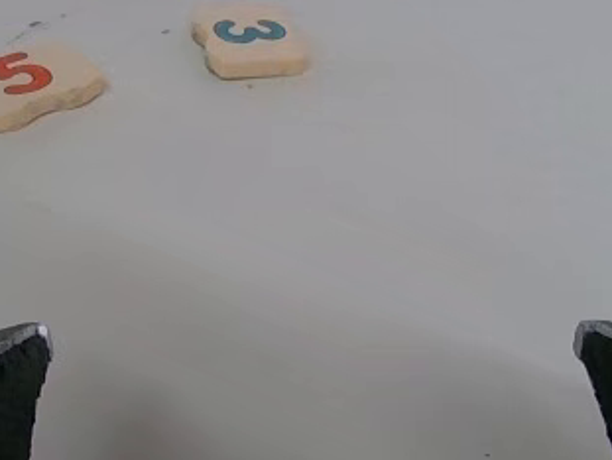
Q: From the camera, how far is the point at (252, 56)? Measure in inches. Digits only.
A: 8.5
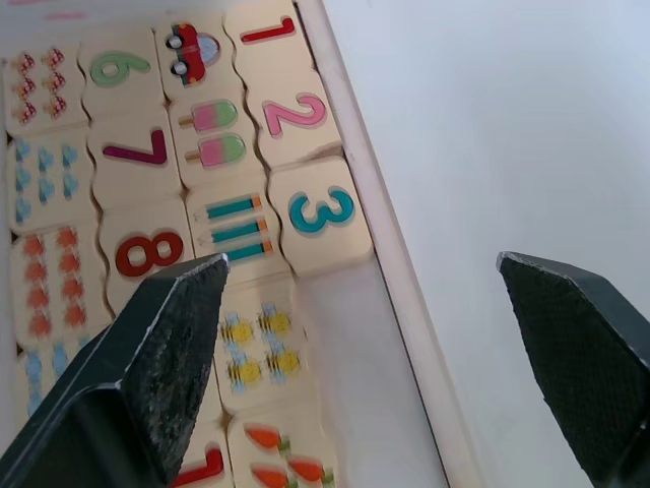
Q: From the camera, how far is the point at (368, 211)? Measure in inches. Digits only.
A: 5.1
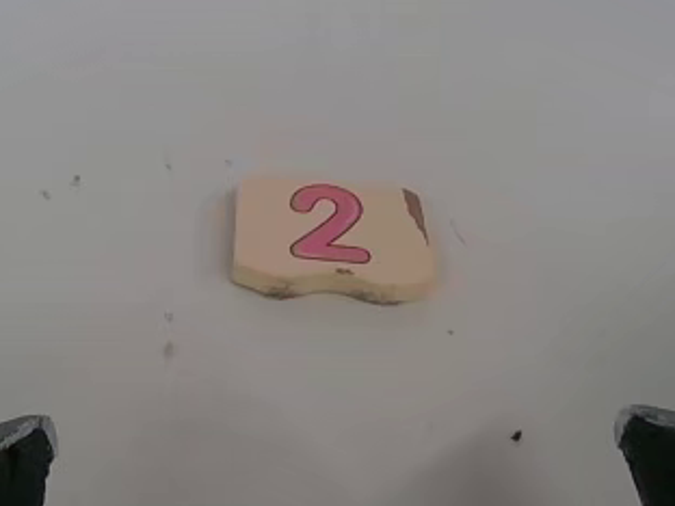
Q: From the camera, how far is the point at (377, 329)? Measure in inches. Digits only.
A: 5.8
